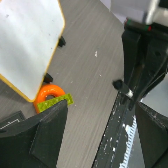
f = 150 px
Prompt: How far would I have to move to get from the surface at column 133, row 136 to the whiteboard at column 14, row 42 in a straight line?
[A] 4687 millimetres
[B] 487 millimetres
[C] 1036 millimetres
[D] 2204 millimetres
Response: B

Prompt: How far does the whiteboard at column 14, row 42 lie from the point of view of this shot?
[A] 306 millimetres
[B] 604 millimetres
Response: A

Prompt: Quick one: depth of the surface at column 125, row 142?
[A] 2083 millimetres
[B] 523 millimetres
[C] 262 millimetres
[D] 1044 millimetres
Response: B

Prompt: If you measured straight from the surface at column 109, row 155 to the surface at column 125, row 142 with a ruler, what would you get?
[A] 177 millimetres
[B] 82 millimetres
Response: B

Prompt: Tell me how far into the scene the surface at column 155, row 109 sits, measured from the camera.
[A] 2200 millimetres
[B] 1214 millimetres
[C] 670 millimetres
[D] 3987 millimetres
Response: C

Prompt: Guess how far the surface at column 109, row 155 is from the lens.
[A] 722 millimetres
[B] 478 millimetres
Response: B

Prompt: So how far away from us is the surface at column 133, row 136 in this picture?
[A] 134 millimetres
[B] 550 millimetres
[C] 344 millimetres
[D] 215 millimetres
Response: B

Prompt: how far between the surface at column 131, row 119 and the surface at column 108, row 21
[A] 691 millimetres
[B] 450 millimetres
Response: B

